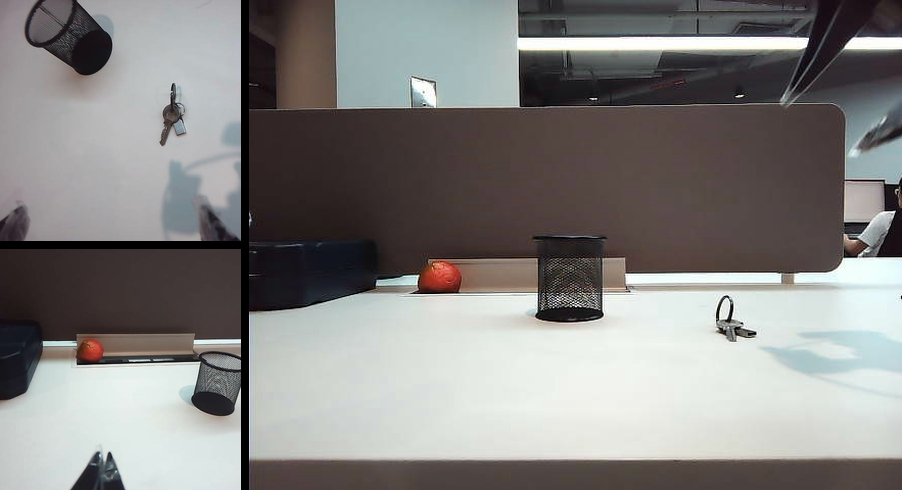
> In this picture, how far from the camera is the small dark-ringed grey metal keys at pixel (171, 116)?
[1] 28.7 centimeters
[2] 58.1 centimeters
[1]
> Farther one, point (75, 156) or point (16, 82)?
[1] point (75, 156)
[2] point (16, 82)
[2]
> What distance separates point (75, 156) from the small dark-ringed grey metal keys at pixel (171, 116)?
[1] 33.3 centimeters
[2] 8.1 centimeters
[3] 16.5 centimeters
[3]
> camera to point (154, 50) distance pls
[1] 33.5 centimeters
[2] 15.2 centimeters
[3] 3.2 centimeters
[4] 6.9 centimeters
[1]
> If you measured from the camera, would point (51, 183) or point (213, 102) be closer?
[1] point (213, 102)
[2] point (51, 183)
[1]
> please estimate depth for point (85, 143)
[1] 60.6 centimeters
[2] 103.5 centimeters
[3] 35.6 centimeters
[3]
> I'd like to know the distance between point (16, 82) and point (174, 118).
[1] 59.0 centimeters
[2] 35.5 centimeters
[2]
